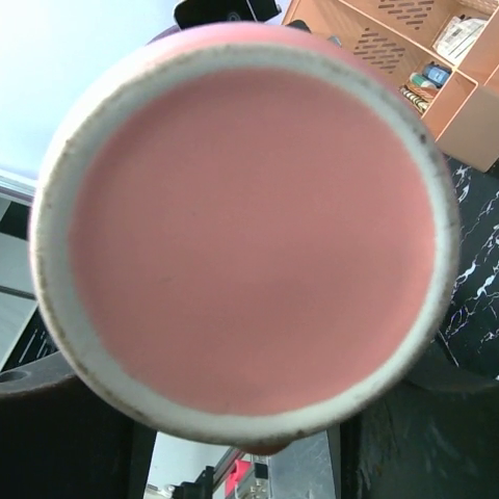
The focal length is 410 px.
Query: From this photo, how wide is the pink mug at pixel (243,226)? (in m) Just the number.
Result: 0.061
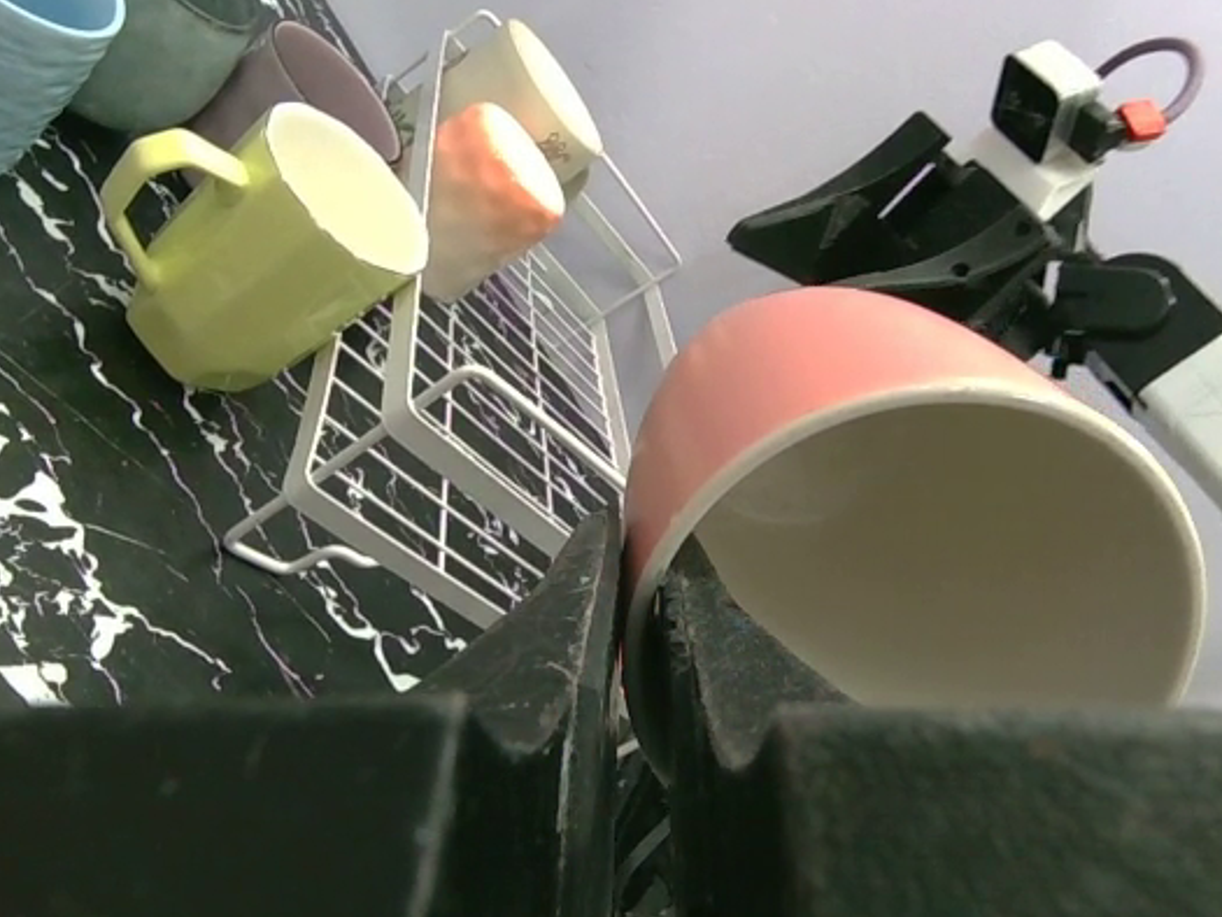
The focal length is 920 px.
Query: From this photo, how wide is the yellow-green mug at pixel (301,231)? (in m) Just the number.
Result: 0.121
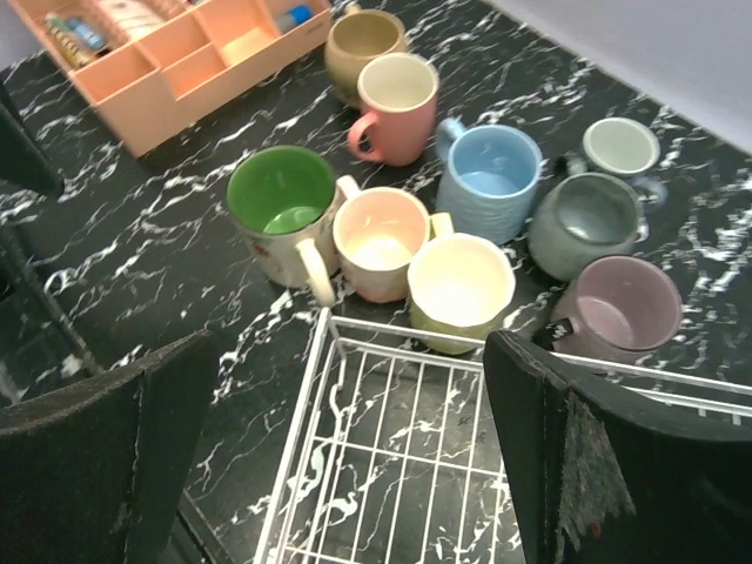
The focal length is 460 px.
Query: From this photo, how wide is the pale yellow cup at pixel (461,275)? (in m) Just the number.
Result: 0.084
